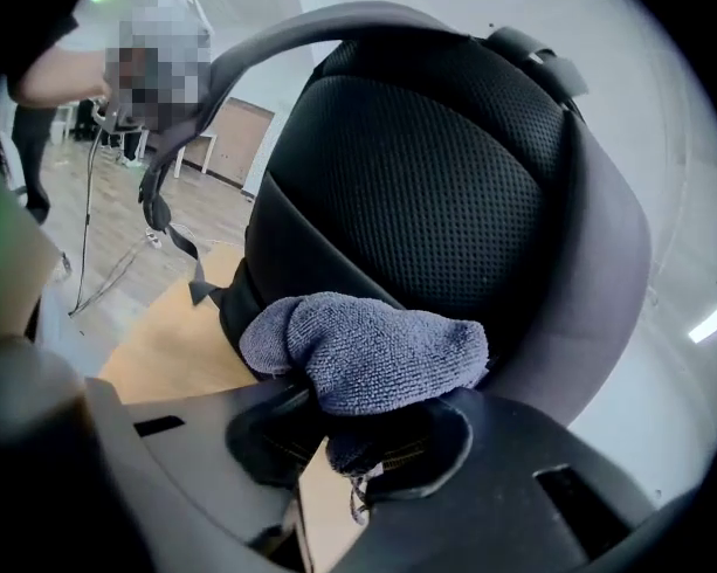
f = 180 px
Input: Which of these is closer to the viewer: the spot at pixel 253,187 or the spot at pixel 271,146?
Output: The spot at pixel 271,146
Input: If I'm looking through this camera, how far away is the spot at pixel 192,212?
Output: 4.6 feet
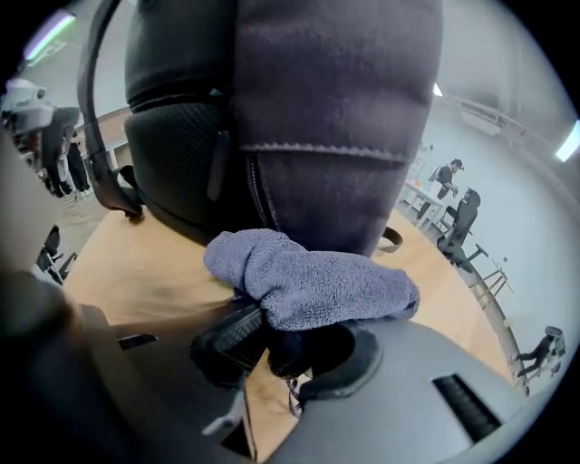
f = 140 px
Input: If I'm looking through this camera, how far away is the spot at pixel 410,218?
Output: 8.0 feet
